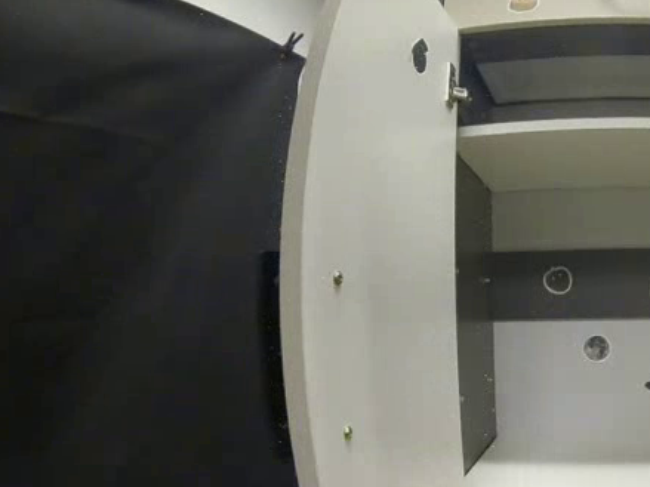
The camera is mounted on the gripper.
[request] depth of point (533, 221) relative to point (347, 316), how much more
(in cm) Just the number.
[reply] 36.5
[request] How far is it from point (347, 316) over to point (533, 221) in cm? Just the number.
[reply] 46.9
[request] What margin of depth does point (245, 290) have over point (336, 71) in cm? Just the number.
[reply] 73.0
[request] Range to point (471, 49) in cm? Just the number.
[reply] 53.3
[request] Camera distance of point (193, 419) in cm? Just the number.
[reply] 83.8
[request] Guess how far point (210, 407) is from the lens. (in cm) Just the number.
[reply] 87.4
